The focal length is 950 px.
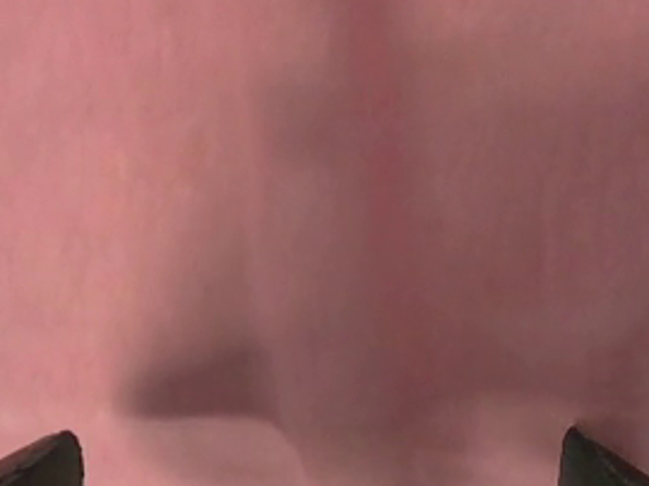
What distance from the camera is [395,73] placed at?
129mm

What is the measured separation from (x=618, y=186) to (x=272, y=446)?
0.235ft

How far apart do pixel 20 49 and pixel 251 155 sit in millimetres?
36

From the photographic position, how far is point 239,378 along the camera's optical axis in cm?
15.5

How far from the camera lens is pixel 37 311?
0.157m

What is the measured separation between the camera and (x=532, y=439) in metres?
0.149

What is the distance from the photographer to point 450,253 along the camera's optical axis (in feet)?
0.453

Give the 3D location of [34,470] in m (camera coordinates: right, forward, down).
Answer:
(-0.039, 0.126, 0.031)

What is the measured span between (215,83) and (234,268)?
0.029m

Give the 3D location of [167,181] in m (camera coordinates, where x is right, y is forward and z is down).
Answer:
(-0.023, 0.142, -0.009)

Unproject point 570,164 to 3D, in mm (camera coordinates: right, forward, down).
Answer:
(33, 129, -10)

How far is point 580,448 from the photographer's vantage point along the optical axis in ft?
0.439

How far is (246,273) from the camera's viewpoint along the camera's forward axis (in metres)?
0.146

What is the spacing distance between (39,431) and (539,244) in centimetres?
9.5

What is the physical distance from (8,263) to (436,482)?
0.079 m

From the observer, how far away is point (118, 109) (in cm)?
13.9

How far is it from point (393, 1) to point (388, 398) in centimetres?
6.2

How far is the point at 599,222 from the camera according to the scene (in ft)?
0.432
